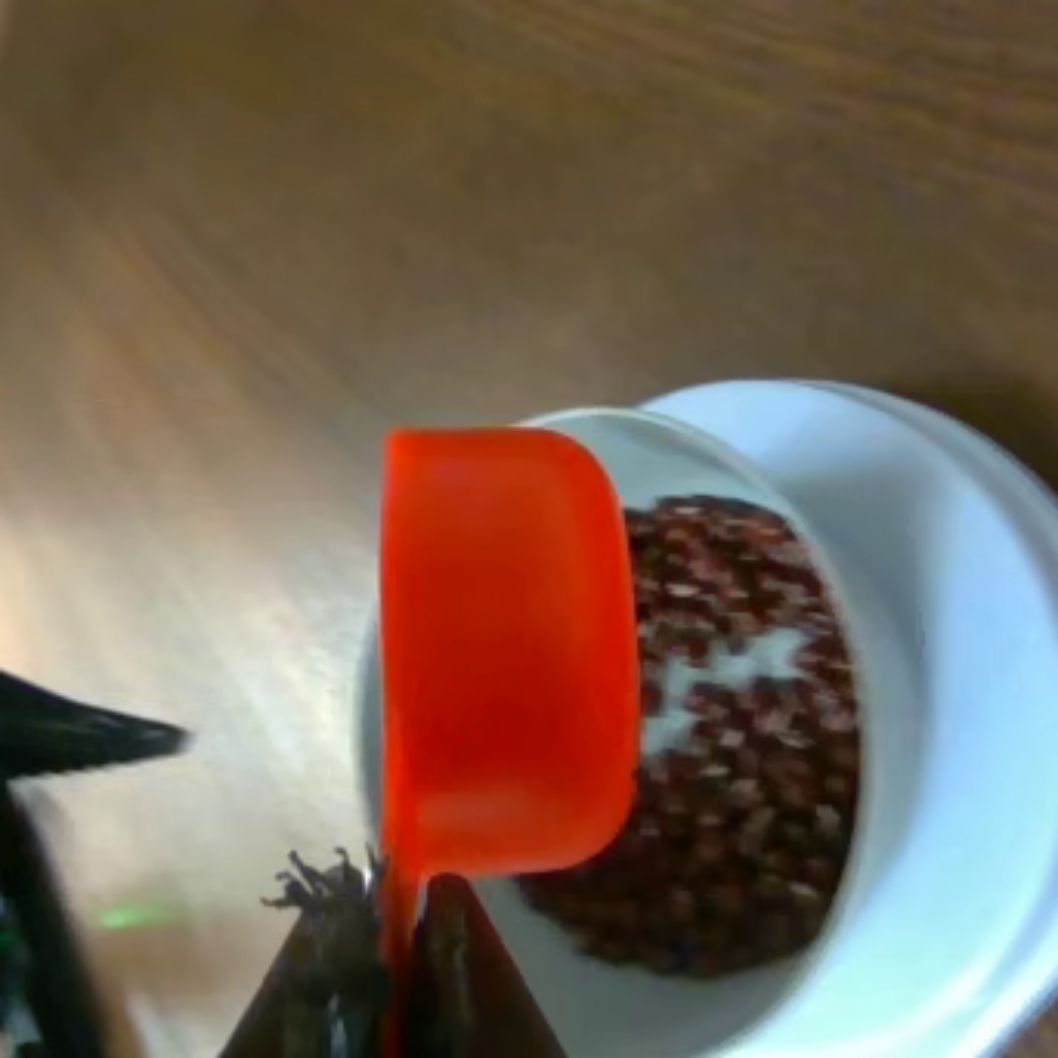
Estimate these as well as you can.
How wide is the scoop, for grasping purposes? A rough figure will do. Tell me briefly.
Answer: Somewhere near 3 centimeters.
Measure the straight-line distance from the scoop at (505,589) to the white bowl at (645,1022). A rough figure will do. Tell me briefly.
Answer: Close to 12 centimeters.
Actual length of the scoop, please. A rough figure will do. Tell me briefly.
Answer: Probably 5 centimeters.
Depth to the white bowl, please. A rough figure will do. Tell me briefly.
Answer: Somewhere near 19 centimeters.
